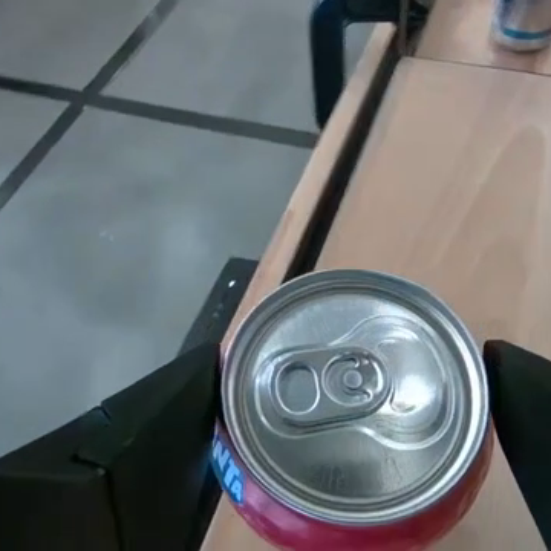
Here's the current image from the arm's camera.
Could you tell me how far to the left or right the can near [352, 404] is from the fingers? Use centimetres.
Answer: 0.2 to the left
